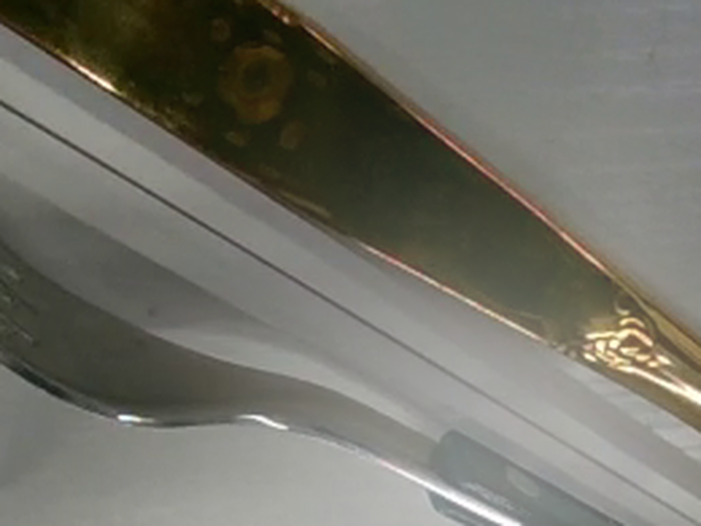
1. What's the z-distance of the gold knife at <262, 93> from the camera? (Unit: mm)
~124 mm.
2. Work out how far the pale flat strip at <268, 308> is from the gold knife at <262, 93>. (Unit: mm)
~29 mm.
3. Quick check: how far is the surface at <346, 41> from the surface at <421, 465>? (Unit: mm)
~61 mm.
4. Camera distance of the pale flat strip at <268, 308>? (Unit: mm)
~139 mm.
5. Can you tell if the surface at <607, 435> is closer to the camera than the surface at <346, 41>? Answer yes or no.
No.
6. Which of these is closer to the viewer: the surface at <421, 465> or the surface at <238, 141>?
The surface at <238, 141>.
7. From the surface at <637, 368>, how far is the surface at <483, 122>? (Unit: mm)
~43 mm.
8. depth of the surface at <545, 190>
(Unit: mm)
~133 mm.
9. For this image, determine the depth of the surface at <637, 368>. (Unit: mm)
~147 mm.
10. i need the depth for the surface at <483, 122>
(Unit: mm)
~128 mm.
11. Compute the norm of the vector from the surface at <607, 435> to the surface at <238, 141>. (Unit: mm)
~69 mm.
